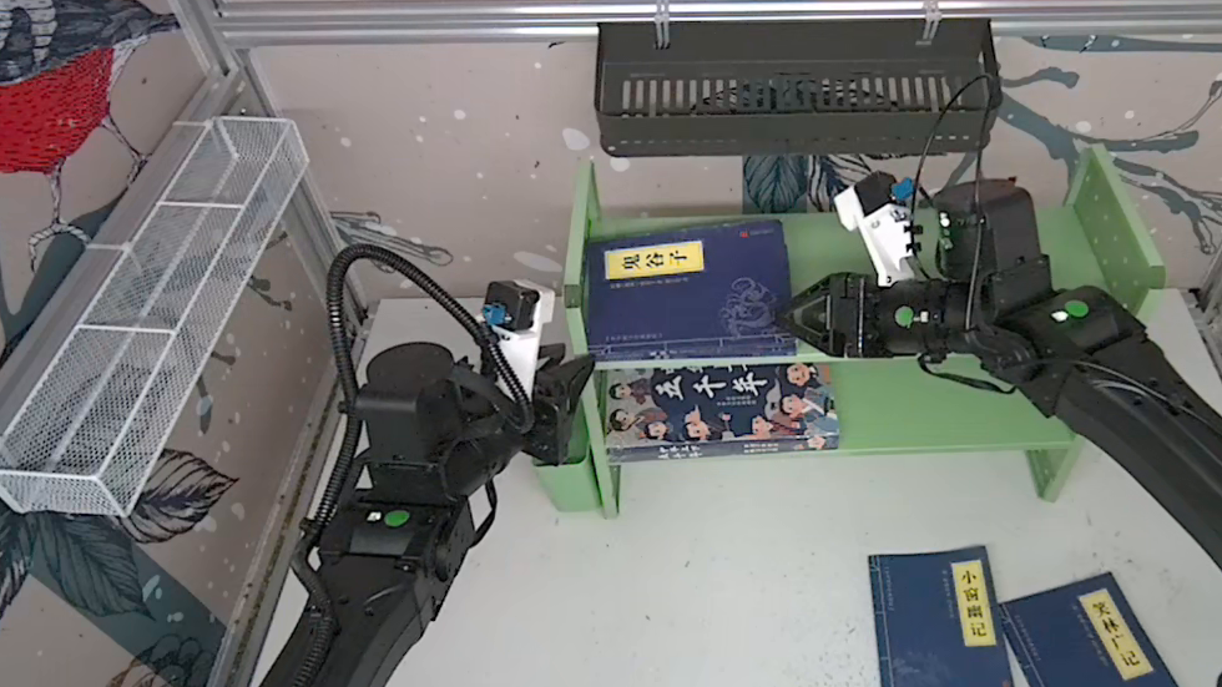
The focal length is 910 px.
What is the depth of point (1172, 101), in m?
1.044
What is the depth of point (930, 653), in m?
0.901
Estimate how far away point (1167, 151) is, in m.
1.098
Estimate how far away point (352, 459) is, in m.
0.604
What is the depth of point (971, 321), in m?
0.659
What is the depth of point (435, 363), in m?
0.611
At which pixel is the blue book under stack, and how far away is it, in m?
(944, 646), 0.912 m
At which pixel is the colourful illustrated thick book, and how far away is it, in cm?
(766, 407), 92.7 cm
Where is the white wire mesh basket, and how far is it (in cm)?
(104, 405), 72.4 cm
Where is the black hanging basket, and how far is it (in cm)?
(663, 89), 95.0 cm
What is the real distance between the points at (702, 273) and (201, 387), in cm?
55.9
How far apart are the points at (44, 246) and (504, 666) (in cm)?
54.5
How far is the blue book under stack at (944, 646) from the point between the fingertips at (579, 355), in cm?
46.7
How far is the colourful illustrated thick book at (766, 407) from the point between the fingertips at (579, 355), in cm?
22.0
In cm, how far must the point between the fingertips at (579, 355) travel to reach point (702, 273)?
13.7
